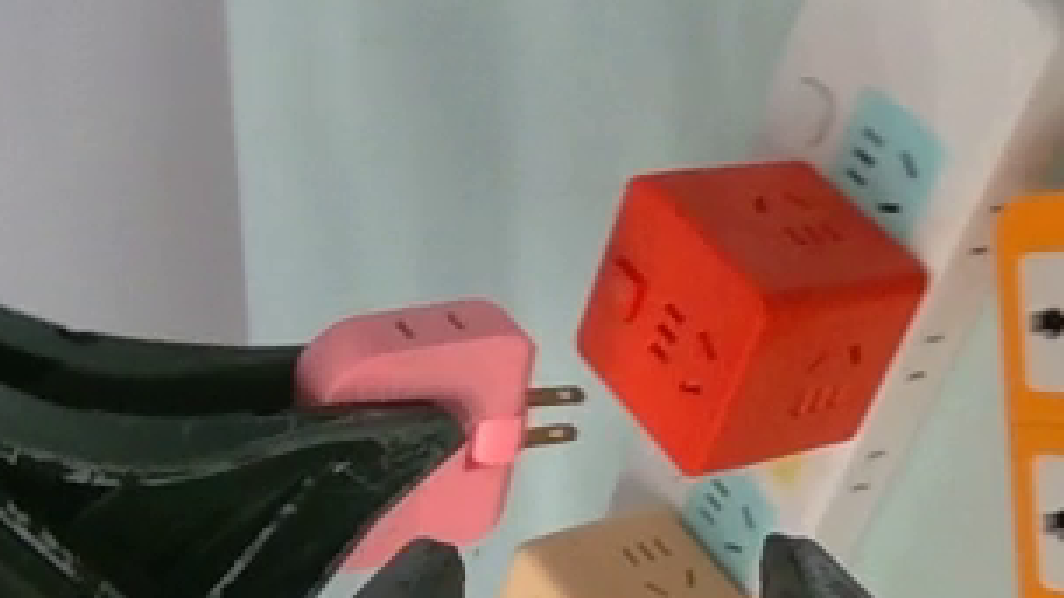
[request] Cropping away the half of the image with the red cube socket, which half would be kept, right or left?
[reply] left
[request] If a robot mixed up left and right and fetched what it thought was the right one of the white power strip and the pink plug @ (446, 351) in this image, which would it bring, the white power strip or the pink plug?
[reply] the pink plug
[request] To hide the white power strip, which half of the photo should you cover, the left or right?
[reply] right
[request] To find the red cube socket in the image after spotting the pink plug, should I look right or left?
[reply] right
